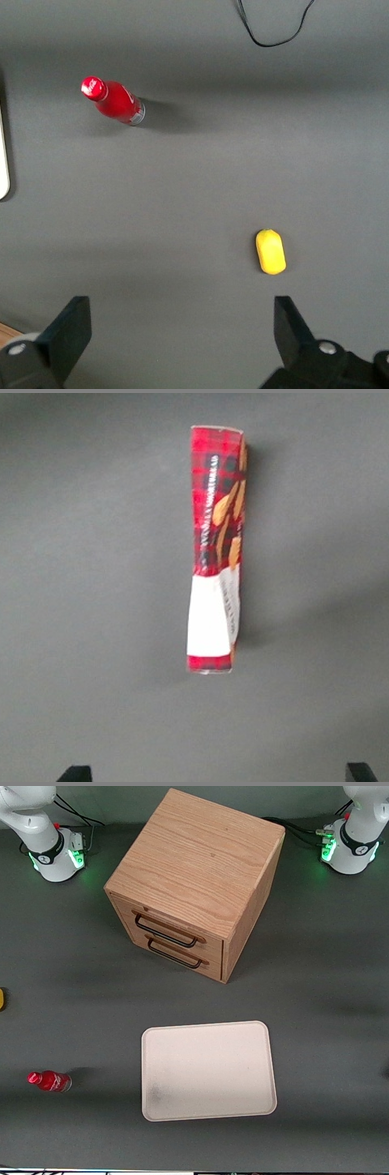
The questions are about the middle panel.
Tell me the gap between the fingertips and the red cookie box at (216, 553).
~24.6 centimeters
